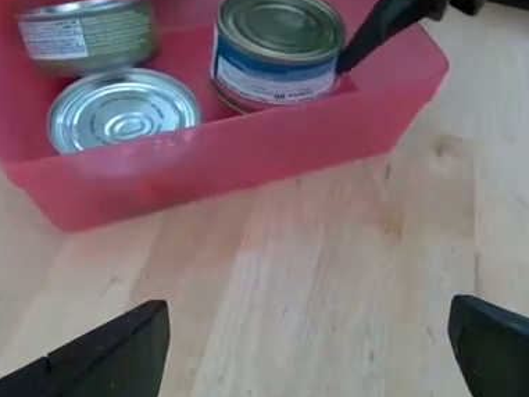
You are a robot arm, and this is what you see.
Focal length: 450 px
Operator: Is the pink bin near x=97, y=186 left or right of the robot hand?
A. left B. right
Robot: A.
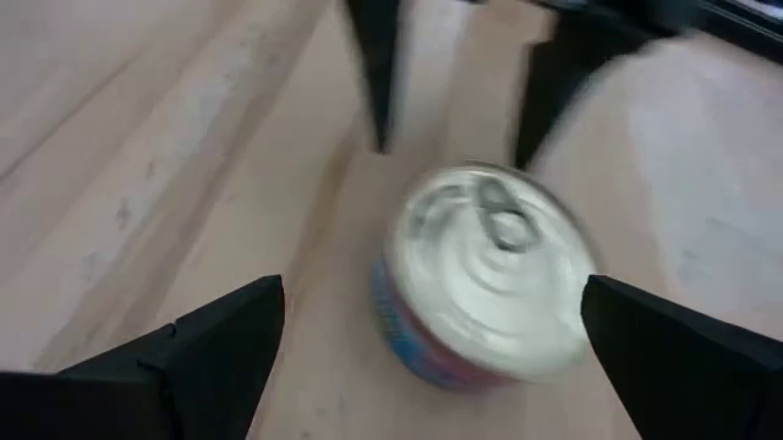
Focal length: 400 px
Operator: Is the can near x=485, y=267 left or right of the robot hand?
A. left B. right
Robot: B.
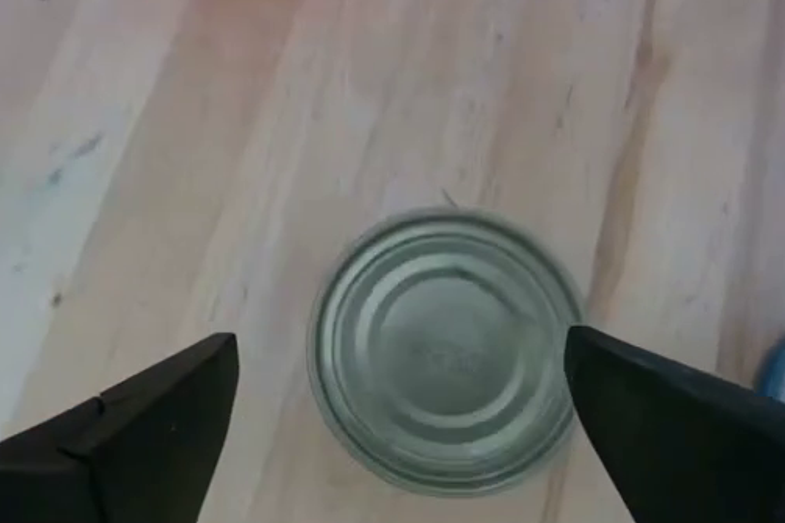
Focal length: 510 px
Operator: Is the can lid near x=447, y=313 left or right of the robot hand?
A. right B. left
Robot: A.
